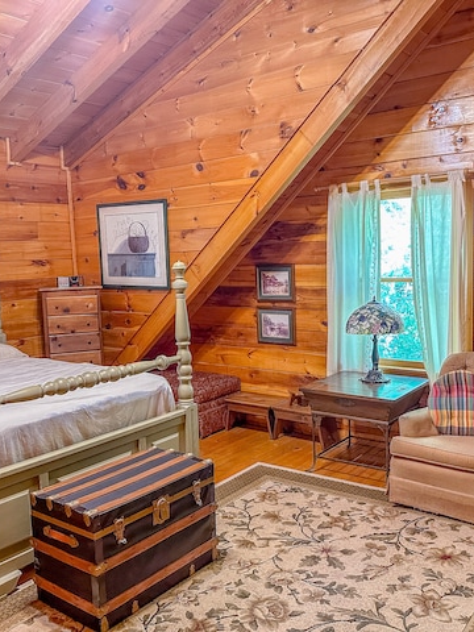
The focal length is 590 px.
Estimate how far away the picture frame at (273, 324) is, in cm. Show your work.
Edges: (257, 327), (295, 327)
Actual span ≈ 30.5 cm
Span in the image = 295 - 257 = 38 px
Depth = focal length · actual span / span in the image = 590 · 30.5 / 38 = 473.6 cm
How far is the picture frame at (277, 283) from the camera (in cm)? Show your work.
Edges: (256, 282), (293, 282)
Actual span ≈ 30.2 cm
Span in the image = 293 - 256 = 37 px
Depth = focal length · actual span / span in the image = 590 · 30.2 / 37 = 481.6 cm
